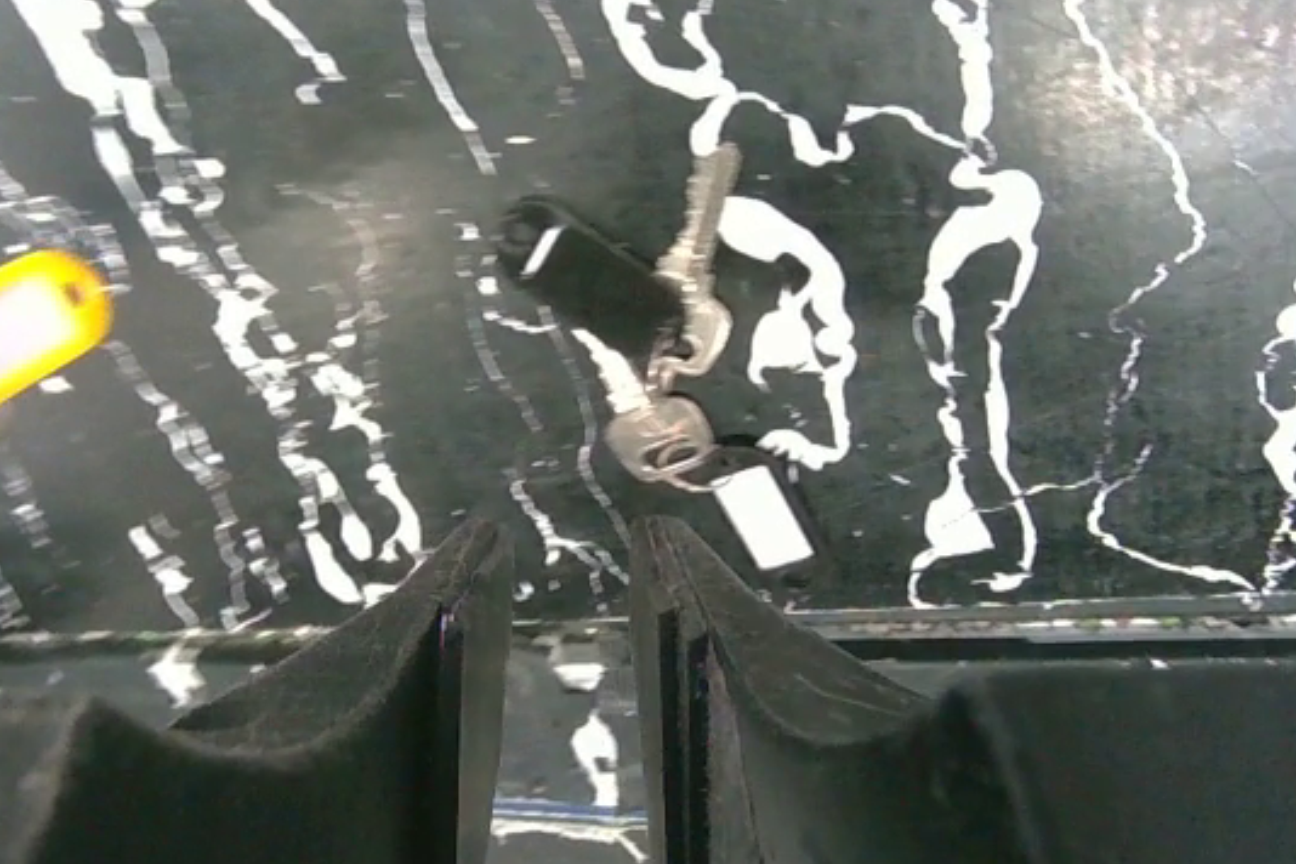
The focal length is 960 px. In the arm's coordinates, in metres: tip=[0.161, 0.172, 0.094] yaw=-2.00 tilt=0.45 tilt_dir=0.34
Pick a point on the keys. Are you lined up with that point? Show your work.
Keys: at (663, 362)
Where the gripper would land: (662, 303)
Offset right in the picture ~ 0.001 m
Offset up in the picture ~ -0.015 m
Picture right, in the arm's axes = (cos(yaw), sin(yaw)) = (cos(-2.00), sin(-2.00)) = (-0.416, -0.909)
Picture up, in the arm's axes = (-sin(yaw), cos(yaw)) = (0.909, -0.416)
Move = offset right * picture right + offset up * picture up = 0.001 * (-0.416, -0.909) + (-0.015) * (0.909, -0.416) = (-0.014, 0.005) m
Goal = tip + move = (0.161, 0.172) + (-0.014, 0.005) = (0.147, 0.177) m
Distance to move = sqrt((-0.014)**2 + 0.005**2) = 0.015 m
Lined up (within 0.02 m)? 0.015 < 0.02, so yes
